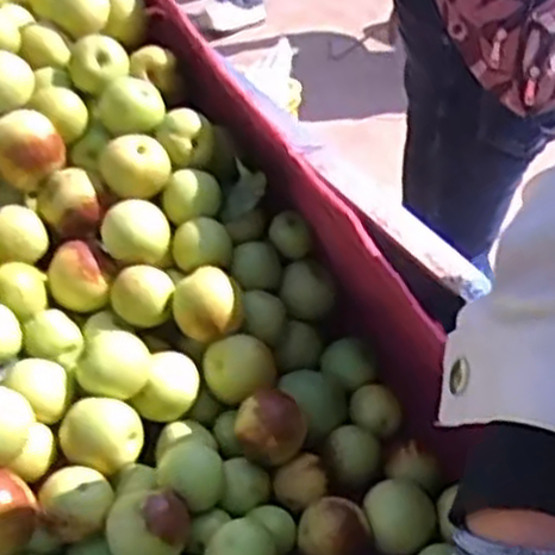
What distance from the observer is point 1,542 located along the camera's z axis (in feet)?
1.278

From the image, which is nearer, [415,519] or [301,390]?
[415,519]

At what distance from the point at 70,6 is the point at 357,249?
0.795ft

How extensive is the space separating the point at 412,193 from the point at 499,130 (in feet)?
0.599

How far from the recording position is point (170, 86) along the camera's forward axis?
552 millimetres

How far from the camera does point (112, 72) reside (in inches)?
20.80

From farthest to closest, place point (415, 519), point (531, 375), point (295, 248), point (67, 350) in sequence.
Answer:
point (295, 248)
point (67, 350)
point (415, 519)
point (531, 375)

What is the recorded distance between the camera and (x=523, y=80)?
987 millimetres

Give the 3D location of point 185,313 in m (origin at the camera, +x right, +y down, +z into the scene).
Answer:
(-0.047, 0.019, 0.467)

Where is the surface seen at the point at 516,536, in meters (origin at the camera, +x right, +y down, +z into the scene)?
(0.073, 0.079, 0.262)

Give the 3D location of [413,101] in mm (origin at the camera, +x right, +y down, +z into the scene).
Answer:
(170, -216, 1125)

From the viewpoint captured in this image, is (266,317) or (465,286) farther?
(266,317)

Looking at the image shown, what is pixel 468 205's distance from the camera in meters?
1.126

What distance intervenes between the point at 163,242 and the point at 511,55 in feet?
2.080

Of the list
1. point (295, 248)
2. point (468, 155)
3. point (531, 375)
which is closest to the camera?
point (531, 375)

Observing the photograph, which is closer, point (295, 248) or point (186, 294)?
point (186, 294)

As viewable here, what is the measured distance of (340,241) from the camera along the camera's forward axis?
0.474 metres

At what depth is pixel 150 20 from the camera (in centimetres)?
56.3

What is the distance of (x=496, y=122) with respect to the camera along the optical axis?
1053 mm

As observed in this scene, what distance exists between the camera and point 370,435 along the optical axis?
46.2 cm

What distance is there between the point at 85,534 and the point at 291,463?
0.338 ft

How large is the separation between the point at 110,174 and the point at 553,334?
280mm

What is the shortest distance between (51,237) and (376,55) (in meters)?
2.433
